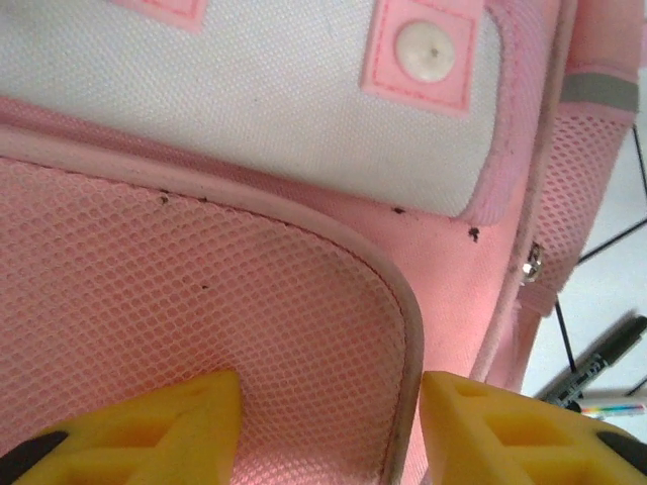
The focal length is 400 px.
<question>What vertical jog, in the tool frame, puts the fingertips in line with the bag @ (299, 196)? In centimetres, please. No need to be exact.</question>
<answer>up by 4 centimeters</answer>
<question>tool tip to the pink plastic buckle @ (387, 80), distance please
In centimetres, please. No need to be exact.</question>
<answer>about 7 centimeters</answer>
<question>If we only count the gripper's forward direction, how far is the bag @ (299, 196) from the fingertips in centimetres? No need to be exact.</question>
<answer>about 2 centimeters</answer>
